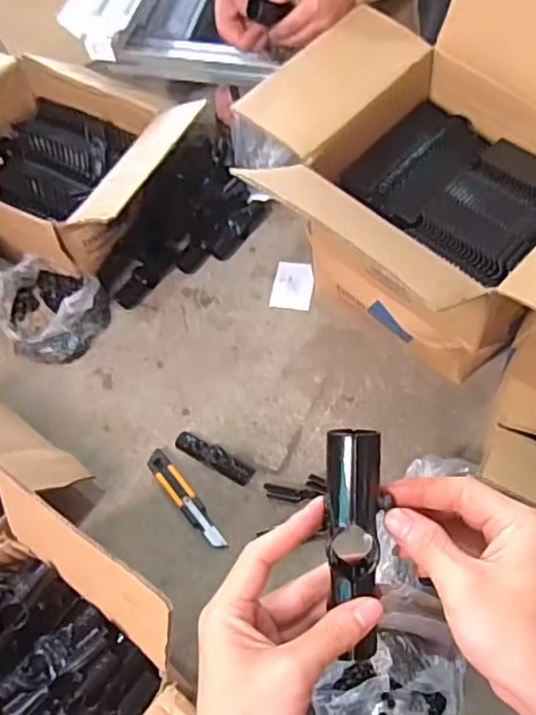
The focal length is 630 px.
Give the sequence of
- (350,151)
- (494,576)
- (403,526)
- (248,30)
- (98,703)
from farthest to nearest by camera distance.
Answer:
(248,30)
(350,151)
(98,703)
(403,526)
(494,576)

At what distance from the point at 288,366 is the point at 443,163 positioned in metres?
0.36

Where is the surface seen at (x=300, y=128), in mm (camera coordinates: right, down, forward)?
(49, -277, 933)

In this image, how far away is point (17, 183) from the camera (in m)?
1.26

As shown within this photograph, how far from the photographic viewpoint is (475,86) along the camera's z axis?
976 millimetres

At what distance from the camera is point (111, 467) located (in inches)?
38.13

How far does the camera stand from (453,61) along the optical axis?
981mm

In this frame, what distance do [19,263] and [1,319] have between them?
0.10 m

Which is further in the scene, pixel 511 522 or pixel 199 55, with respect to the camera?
pixel 199 55

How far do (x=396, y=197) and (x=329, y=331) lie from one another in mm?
229

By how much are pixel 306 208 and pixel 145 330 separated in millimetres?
447

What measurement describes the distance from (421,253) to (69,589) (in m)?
0.56

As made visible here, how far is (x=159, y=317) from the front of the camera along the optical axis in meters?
1.14

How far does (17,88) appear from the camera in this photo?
1.35 m

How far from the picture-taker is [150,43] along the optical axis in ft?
4.26

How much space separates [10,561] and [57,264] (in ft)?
1.79

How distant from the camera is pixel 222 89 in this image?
1.35 meters

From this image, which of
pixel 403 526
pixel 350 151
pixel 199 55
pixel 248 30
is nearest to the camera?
pixel 403 526

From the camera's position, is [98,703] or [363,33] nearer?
[98,703]

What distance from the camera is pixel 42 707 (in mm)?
630

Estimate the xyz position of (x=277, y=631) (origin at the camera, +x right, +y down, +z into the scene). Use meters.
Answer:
(0.005, 0.161, 0.348)

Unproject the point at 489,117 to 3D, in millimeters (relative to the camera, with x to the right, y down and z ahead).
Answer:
(316, -316, 980)

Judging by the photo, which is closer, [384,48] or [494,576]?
[494,576]
